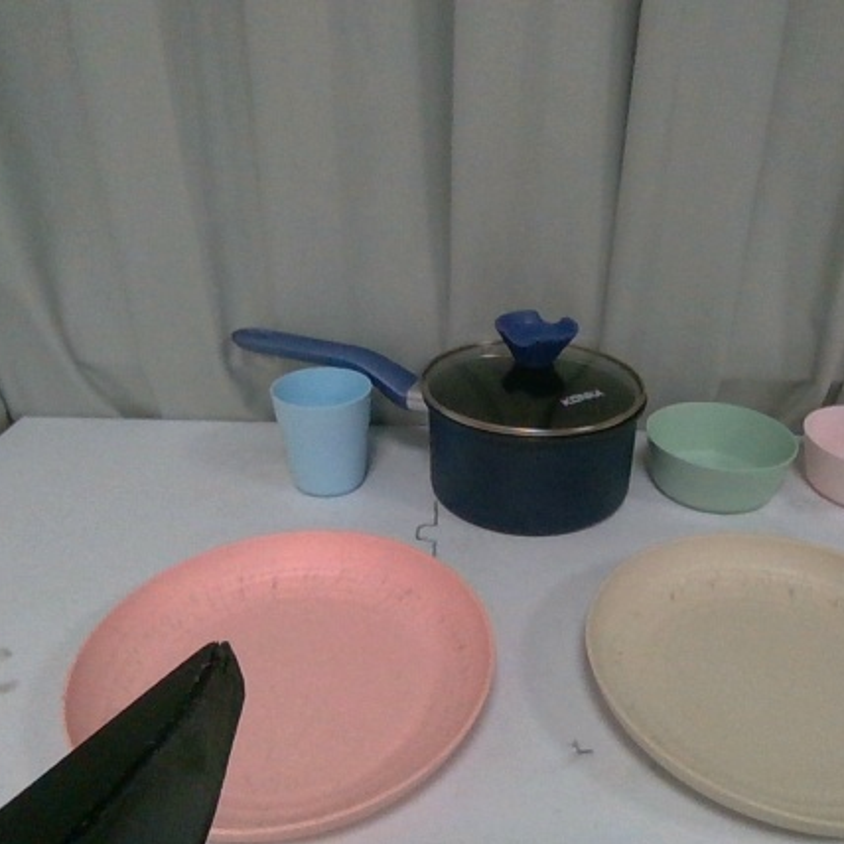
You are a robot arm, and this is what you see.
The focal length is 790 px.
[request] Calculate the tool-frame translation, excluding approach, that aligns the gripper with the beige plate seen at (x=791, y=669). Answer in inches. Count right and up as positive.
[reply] [+6.9, -9.9]
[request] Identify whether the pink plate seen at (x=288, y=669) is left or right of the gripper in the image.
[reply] left
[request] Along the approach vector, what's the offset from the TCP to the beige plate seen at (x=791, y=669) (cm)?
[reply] 26.3
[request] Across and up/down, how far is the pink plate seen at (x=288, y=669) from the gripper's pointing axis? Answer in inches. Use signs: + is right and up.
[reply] [-4.5, -9.7]
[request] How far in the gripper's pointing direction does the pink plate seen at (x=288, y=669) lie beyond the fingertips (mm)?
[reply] 260
